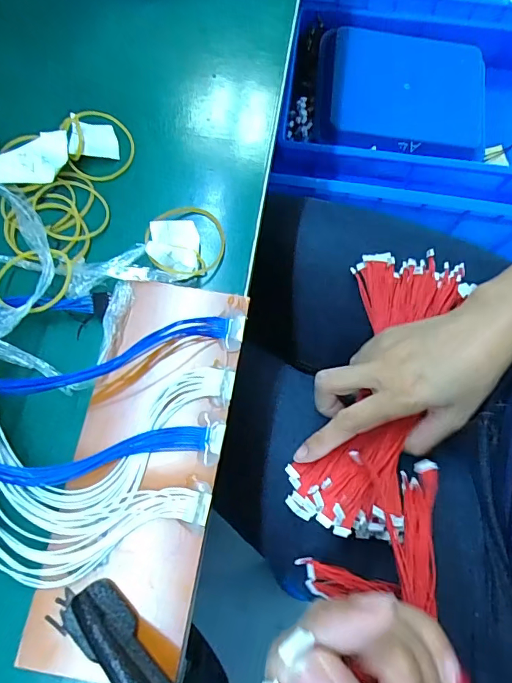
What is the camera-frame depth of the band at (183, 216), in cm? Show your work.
Edges: (144, 243), (226, 243)
True size across the line of sight ≈ 4.9 cm
Apparent size = 226 - 144 = 82 px
Focal length ≈ 450 px
Distance from the camera = focal length * true size / apparent size = 450 * 4.9 / 82 = 26.9 cm
